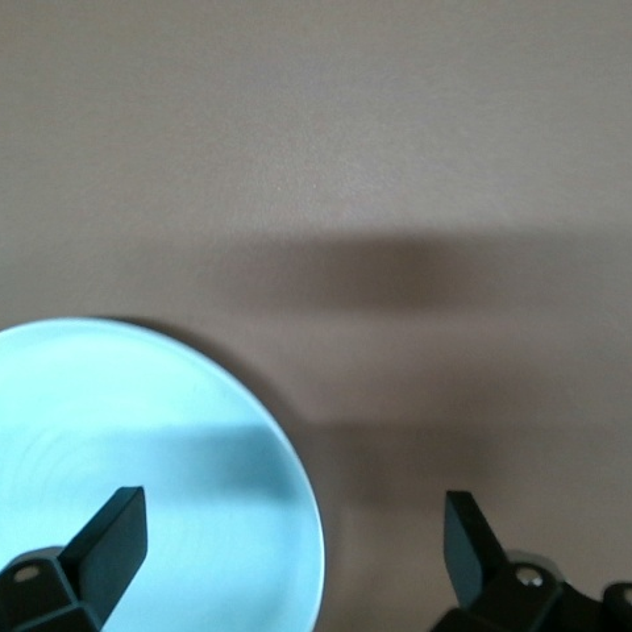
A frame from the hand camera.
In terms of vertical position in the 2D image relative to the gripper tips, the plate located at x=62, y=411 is further up.
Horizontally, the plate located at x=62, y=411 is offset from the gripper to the left.
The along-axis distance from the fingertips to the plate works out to 5 cm.
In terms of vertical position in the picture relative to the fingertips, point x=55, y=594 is further down.
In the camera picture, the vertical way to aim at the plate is up.
